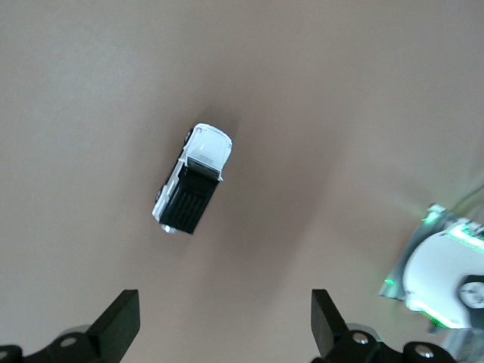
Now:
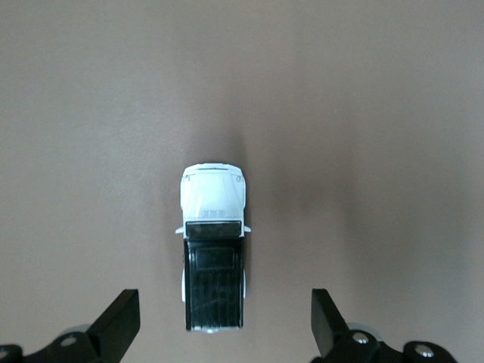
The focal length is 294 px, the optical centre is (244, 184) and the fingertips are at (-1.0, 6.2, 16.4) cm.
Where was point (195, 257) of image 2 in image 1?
[186, 179]
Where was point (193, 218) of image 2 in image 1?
[192, 156]
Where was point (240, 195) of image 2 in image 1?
[226, 156]
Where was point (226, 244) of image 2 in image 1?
[208, 180]
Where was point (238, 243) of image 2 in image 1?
[215, 183]
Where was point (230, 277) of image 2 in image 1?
[200, 201]
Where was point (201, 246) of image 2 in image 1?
[193, 175]
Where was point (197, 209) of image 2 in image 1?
[197, 152]
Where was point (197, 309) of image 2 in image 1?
[171, 211]
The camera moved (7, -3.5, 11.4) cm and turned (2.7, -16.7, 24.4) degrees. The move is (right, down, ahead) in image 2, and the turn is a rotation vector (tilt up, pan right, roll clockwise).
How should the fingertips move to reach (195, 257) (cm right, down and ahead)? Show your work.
Match in image 1: (186, 179)
Lens distortion: small
Without the rotation = (186, 179) rotated by (-2.7, 16.7, -24.4) degrees = (276, 199)
Shift in x = 276 − 195 = 81 px
Pixels from centre = 276 − 244 = 32 px
Depth = (focal length × move right − pixels from centre × move ahead) ÷ shift = (294 × 7 − 32 × 11.4) ÷ 81 = (2058 − 364.8) ÷ 81 = 1693.2 ÷ 81 = 20.9 cm
Right of the camera = (x − centre x) × depth ÷ focal length = (195 − 244) × 20.9 ÷ 294 = -3.5 cm
Down from the camera = (y − centre y) × depth ÷ focal length = (257 − 184) × 20.9 ÷ 294 = 5.2 cm
From the fingertips = (right, down, depth) − fingertips = (-3.5, 5.2, 20.9) − (-1.0, 6.2, 16.4) = (-2.5, -1.0, 4.5) cm
Between the fingers? no
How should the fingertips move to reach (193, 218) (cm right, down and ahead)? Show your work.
Match in image 1: (192, 156)
Lens distortion: small
Without the rotation = (192, 156) rotated by (-2.7, 16.7, -24.4) degrees = (272, 176)
Shift in x = 272 − 193 = 79 px
Pixels from centre = 272 − 244 = 28 px
Depth = (focal length × move right − pixels from centre × move ahead) ÷ shift = (294 × 7 − 28 × 11.4) ÷ 79 = (2058 − 319.2) ÷ 79 = 1738.8 ÷ 79 = 22.0 cm
Right of the camera = (x − centre x) × depth ÷ focal length = (193 − 244) × 22.0 ÷ 294 = -3.8 cm
Down from the camera = (y − centre y) × depth ÷ focal length = (218 − 184) × 22.0 ÷ 294 = 2.5 cm
From the fingertips = (right, down, depth) − fingertips = (-3.8, 2.5, 22.0) − (-1.0, 6.2, 16.4) = (-2.8, -3.7, 5.6) cm
Between the fingers? no
